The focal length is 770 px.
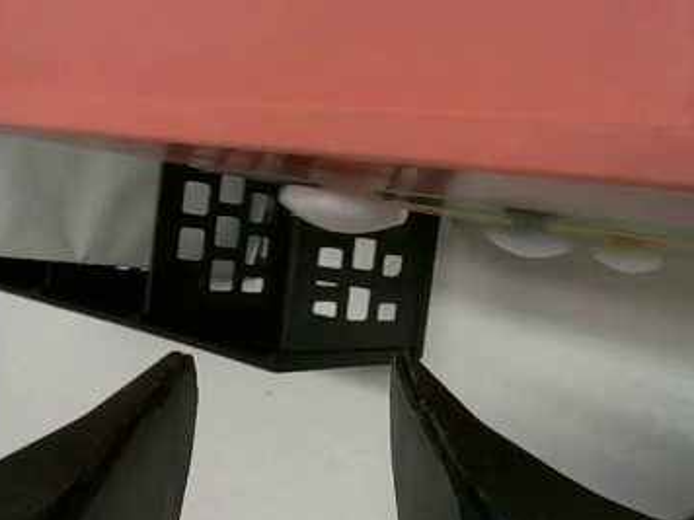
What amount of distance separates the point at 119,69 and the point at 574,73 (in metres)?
0.076

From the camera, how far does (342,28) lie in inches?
3.71

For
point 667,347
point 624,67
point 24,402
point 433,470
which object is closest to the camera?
point 624,67

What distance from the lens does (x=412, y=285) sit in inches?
13.05

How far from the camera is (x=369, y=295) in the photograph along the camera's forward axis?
1.023 feet

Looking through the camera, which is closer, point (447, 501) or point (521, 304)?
point (447, 501)

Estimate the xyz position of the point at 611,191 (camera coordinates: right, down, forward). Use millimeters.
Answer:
(27, -7, 79)

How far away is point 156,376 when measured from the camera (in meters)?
0.129

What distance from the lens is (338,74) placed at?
0.307 ft

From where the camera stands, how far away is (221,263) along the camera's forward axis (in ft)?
1.186

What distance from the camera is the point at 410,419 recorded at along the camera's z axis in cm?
11.5

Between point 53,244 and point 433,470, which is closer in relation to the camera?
point 433,470

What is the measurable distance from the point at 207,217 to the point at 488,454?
27.0 cm

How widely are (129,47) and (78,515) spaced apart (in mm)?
75

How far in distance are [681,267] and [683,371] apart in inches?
1.45

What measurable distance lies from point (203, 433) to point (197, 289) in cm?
11.9

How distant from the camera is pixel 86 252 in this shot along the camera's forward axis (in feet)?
1.140

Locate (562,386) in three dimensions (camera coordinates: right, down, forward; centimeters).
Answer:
(8.5, 5.0, 30.1)

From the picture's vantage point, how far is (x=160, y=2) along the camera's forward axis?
117 mm

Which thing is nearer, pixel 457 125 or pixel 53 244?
pixel 457 125

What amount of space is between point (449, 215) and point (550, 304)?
60 millimetres

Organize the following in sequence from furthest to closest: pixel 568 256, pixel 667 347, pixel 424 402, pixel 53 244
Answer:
1. pixel 53 244
2. pixel 568 256
3. pixel 667 347
4. pixel 424 402

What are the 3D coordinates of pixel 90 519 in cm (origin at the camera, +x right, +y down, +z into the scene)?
(-2.8, 2.8, 8.0)
